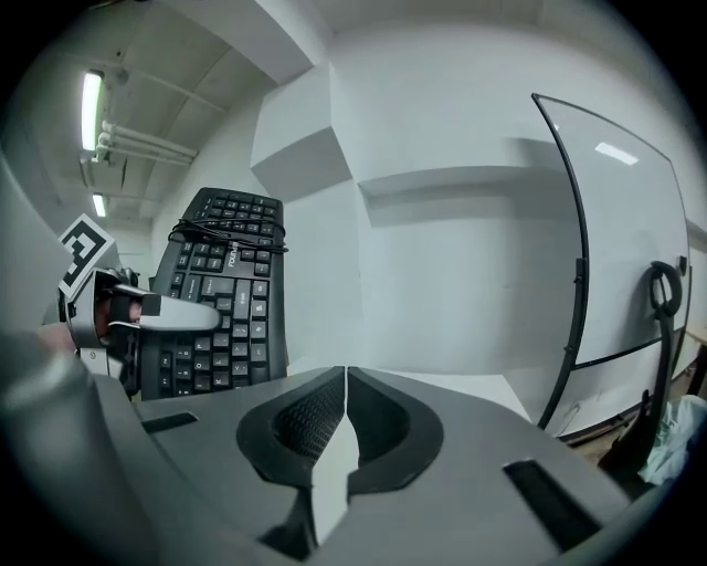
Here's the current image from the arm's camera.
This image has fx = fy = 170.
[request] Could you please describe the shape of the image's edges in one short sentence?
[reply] The corners are dark and the view is curved, as with a fisheye lens.
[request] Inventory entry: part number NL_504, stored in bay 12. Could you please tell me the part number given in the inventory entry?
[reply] NL_504
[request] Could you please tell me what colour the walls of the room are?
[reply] White
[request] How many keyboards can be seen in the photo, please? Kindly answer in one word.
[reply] One
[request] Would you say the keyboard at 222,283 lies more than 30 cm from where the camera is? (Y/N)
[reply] N.
